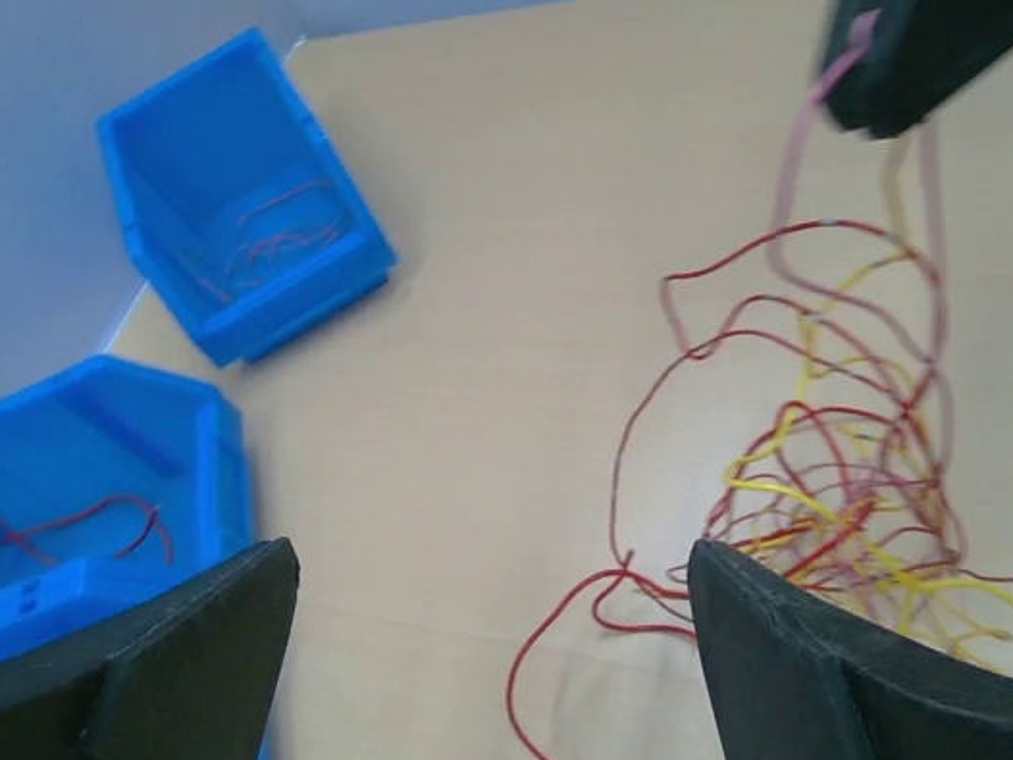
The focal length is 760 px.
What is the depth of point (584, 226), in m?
0.537
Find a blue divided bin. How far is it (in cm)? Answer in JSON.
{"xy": [251, 229], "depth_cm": 64.7}
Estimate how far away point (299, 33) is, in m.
0.826
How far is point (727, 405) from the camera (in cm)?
42.9
